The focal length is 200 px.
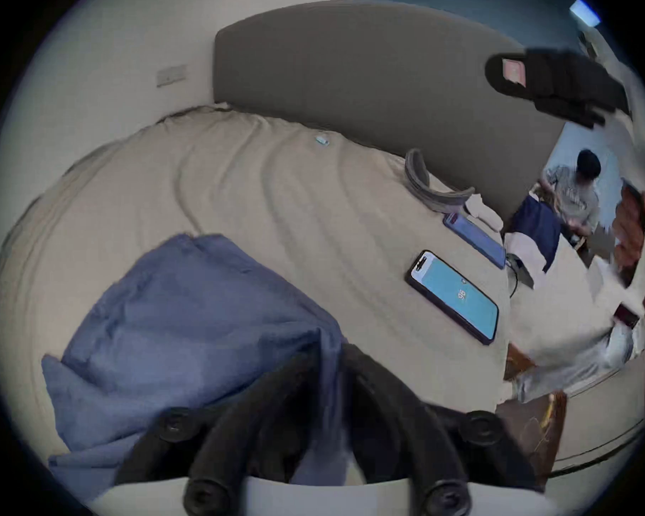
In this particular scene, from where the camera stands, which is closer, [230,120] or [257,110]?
[230,120]

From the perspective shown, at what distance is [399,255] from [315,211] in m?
0.140

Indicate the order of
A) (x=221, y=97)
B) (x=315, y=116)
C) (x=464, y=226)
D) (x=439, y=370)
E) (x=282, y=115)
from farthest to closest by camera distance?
(x=221, y=97) > (x=282, y=115) > (x=315, y=116) > (x=464, y=226) > (x=439, y=370)

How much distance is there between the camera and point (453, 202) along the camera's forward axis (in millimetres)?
348

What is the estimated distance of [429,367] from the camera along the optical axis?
0.174 metres

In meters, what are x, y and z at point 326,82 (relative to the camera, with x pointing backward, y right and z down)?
(-0.487, 0.007, -0.563)

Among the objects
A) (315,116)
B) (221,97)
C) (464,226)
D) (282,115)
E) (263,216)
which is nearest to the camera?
(263,216)

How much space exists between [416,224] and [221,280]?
313 millimetres

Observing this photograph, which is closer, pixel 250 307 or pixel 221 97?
pixel 250 307

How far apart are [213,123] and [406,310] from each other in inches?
34.25

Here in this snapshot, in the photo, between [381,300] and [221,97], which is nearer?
[381,300]

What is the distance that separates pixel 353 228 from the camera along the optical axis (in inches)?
11.45

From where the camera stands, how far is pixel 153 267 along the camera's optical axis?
18.6cm

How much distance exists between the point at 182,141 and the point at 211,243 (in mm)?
522

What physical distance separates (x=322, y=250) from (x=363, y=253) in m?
0.056

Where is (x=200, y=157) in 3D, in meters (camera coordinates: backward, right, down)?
(-0.386, -0.291, -0.237)

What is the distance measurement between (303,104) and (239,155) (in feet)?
1.256

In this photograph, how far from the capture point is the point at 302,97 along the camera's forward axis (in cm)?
57.0

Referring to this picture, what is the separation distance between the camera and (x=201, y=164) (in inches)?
14.36

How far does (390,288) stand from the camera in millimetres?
233

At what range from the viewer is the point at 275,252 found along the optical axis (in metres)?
0.240

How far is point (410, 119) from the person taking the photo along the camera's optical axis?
43.1cm

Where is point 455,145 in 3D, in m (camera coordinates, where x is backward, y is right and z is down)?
(-0.400, 0.346, -0.297)
